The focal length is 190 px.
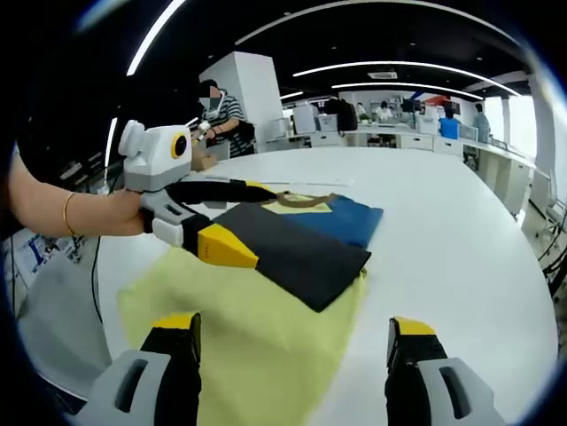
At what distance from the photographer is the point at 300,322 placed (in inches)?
6.37

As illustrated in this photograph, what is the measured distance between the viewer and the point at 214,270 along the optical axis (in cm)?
24.8

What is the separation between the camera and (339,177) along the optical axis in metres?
0.504

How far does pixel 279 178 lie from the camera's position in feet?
1.945

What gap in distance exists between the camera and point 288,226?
31.3 centimetres

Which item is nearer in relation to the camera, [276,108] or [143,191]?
[143,191]

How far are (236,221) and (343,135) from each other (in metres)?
2.273

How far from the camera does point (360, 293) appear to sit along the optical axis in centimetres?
17.9

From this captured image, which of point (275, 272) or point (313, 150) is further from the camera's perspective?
point (313, 150)

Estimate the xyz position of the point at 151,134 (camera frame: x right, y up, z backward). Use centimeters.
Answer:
(-13.3, 9.1, -12.6)

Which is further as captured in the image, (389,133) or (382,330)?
(389,133)

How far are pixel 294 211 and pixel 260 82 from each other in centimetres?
341.1

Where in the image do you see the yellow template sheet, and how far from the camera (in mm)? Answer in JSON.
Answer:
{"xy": [257, 342], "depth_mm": 147}

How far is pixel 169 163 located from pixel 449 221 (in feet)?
1.357

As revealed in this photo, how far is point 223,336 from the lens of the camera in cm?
15.6

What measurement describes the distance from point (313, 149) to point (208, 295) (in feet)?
3.243

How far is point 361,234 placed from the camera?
250mm

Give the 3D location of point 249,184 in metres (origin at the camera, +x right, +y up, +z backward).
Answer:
(-0.046, 0.050, -0.199)
